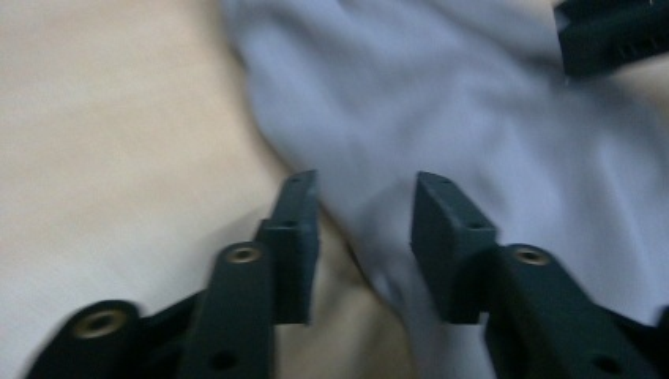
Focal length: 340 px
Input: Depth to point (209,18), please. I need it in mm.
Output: 196 millimeters.
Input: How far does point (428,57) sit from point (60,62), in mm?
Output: 177 millimeters.
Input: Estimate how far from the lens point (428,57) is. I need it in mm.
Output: 168 millimeters.
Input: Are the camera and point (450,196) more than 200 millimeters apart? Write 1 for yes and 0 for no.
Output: 0
